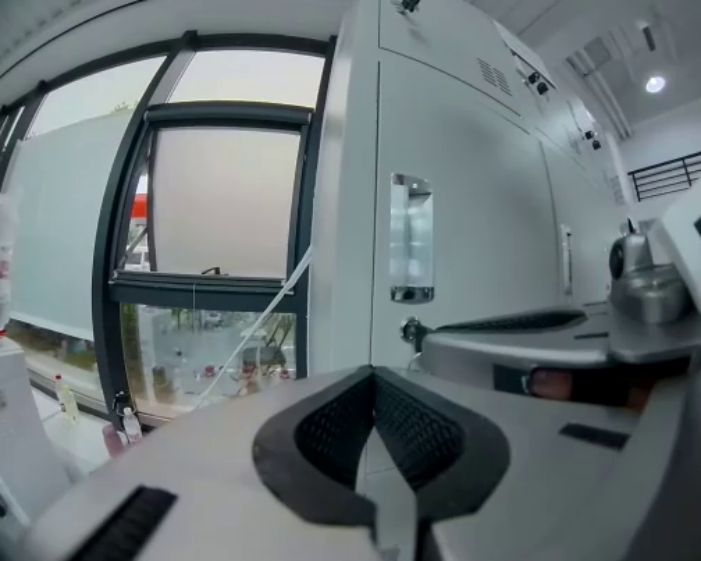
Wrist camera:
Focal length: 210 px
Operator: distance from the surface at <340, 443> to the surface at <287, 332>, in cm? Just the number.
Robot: 115.1
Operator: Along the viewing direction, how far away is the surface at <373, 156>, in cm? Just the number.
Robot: 15.9
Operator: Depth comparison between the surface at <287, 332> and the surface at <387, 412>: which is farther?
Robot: surface at <287, 332>
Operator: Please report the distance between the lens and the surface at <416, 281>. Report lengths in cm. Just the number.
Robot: 16.8
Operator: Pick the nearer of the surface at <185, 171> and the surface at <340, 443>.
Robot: surface at <340, 443>
